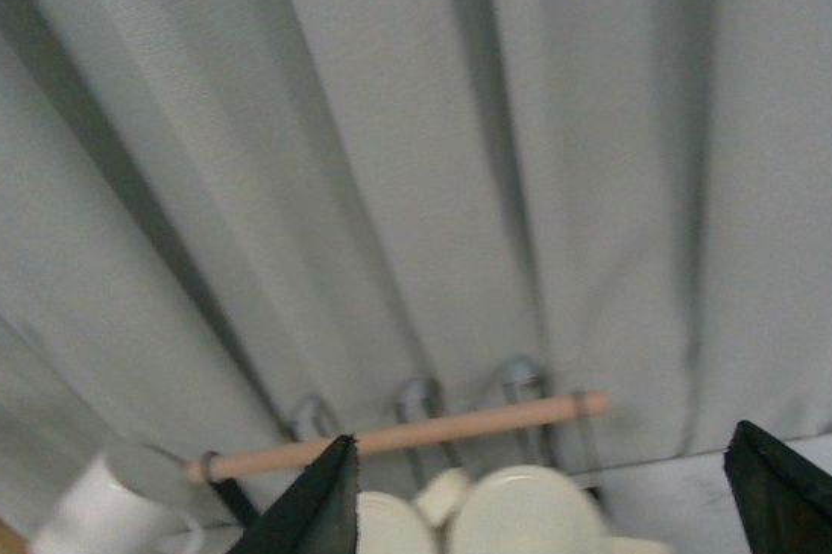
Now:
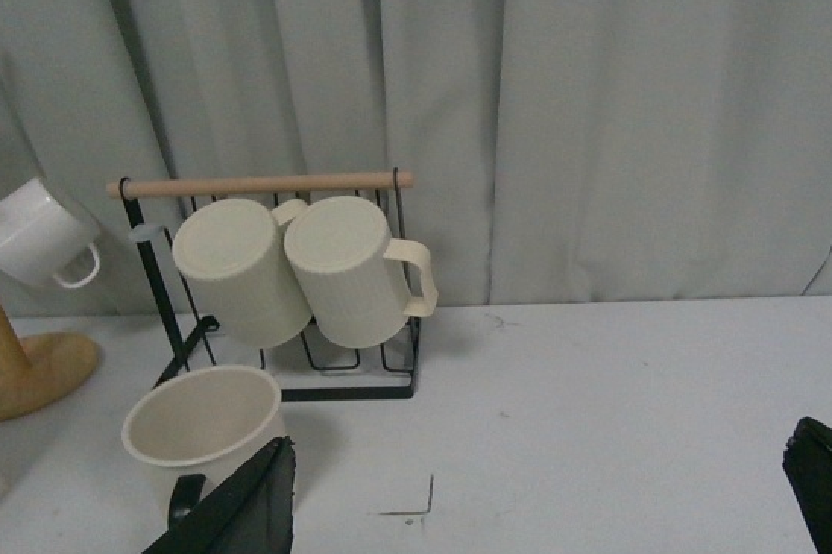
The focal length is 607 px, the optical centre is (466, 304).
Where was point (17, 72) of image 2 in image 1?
[43, 334]
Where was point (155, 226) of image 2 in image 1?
hidden
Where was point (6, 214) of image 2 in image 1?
[75, 521]
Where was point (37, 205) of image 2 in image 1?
[107, 501]
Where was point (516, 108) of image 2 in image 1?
[736, 251]
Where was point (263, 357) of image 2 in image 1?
out of view
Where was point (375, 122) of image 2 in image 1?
[524, 305]
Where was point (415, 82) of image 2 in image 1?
[580, 250]
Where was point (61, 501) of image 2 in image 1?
out of view
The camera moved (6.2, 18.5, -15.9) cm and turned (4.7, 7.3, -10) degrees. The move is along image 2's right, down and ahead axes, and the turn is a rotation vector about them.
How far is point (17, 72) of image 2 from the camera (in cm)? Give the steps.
Match in image 1: (43, 334)
Lens distortion: small
With the camera's turn undone = (43, 334) rotated by (-4.7, -7.3, 10) degrees = (-88, 300)
Shift in y = 300 - 72 = 228 px
Pixels from centre = 300 - 304 = -4 px
Depth = (focal length × move down - pixels from centre × move ahead) / shift = (607 × 18.5 - (-4) × (-15.9)) / 228 = (11229.5 - 63.6) / 228 = 11165.9 / 228 = 49.0 cm
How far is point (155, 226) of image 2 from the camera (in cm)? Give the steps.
Match in image 1: hidden, so can't triangulate
Estimated depth ≈ 44.2 cm
